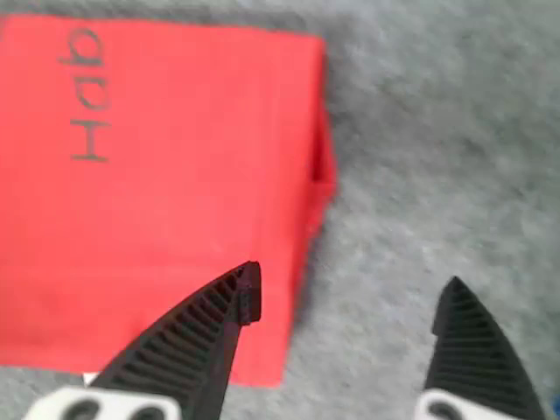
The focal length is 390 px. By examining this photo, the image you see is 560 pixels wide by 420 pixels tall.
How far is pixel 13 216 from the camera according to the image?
0.594 feet

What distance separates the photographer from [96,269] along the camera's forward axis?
0.607ft

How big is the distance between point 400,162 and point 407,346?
8.8cm

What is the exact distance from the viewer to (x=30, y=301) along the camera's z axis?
18.9 centimetres

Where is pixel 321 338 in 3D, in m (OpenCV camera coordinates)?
(0.016, 0.062, 0.190)

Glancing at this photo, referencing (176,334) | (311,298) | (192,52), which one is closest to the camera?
(176,334)

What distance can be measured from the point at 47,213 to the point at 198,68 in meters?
0.10

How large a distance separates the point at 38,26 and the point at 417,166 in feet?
0.55

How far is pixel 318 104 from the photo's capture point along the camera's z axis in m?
0.16

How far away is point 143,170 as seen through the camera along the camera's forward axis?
6.82 inches

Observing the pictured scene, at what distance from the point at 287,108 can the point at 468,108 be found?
0.240ft

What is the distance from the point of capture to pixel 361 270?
181 millimetres

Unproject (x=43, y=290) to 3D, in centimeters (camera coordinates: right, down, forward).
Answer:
(-11.6, 3.8, 18.8)

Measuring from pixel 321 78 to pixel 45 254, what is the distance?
0.15 m

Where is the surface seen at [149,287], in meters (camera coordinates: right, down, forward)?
(-0.065, 0.036, 0.185)

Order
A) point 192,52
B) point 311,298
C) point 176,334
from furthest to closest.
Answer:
point 311,298
point 192,52
point 176,334

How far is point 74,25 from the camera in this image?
16.1 cm

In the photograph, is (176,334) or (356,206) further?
(356,206)

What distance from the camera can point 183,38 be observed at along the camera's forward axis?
0.16m

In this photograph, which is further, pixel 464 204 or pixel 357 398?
pixel 357 398

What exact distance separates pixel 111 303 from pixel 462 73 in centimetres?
18.5

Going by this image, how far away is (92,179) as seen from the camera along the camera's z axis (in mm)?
175

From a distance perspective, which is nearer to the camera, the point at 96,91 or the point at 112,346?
the point at 96,91
